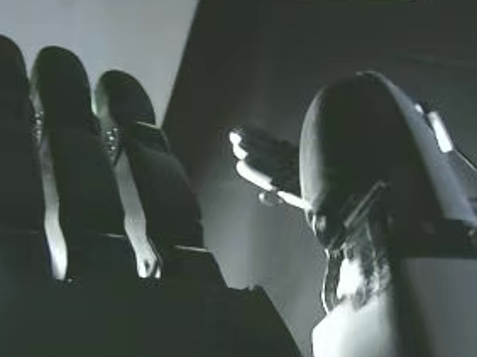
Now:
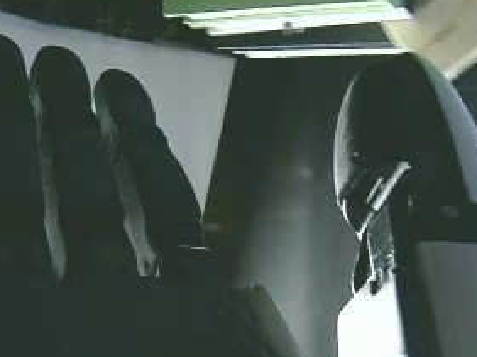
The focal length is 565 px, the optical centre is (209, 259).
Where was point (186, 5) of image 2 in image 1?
out of view
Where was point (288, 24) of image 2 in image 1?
out of view
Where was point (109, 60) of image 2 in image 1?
out of view
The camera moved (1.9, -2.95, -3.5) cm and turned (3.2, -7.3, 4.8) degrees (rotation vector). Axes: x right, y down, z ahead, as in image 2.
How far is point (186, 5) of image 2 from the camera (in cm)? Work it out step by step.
In image 1: out of view, so can't triangulate
Estimated depth ≈ 42.1 cm
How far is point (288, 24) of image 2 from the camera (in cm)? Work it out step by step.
In image 1: out of view, so can't triangulate
Estimated depth ≈ 43.5 cm
